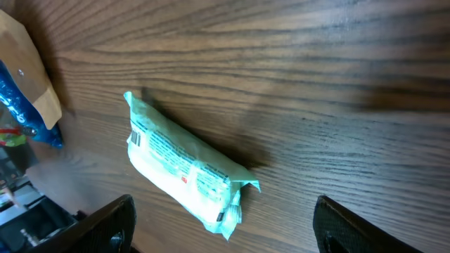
> does the packet at (x=186, y=168) fall within 3 centimetres of gripper tips
Options: No | Yes
No
